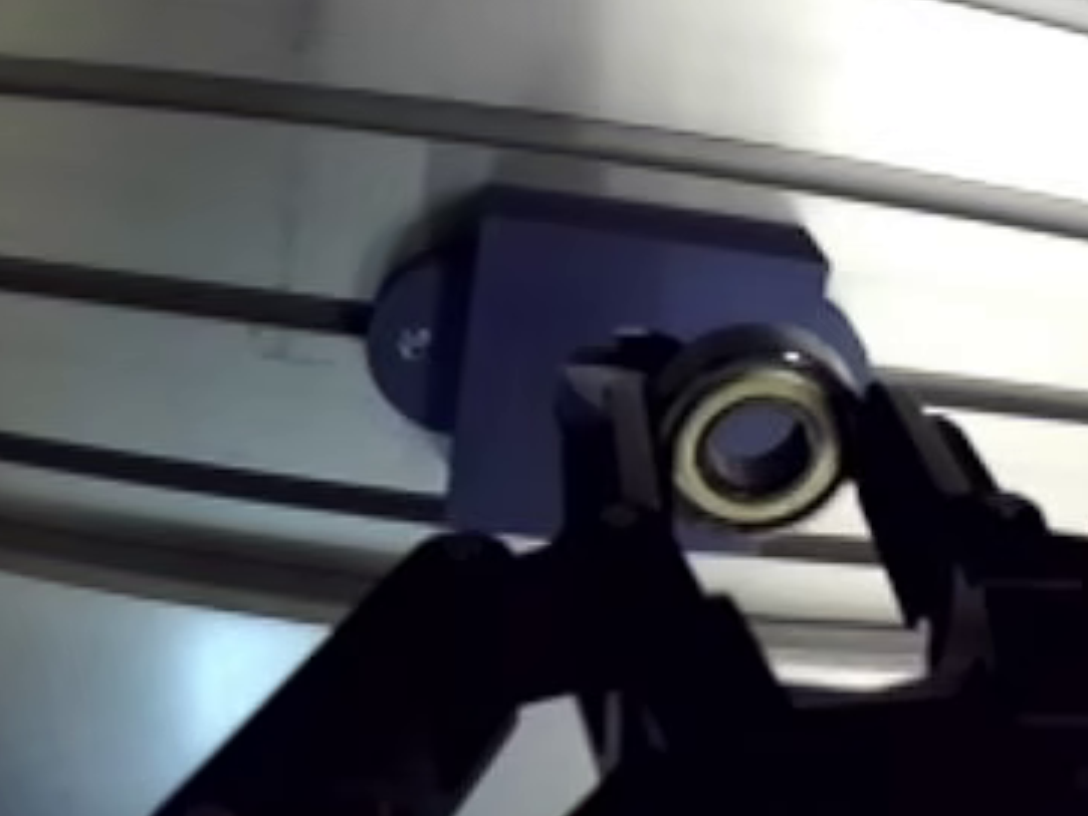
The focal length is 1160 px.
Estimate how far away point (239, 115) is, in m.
0.251
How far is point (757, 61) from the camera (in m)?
0.248
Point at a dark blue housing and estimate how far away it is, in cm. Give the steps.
Location: (598, 299)
Edges: (408, 416), (784, 224)
Size in pixels = √((784 − 408)² + (416 − 224)²) = 422 px
True size ≈ 9.7 cm
Distance = focal length × true size ÷ size in pixels = 1160 × 9.7 ÷ 422 = 26.7 cm
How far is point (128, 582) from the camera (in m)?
0.288
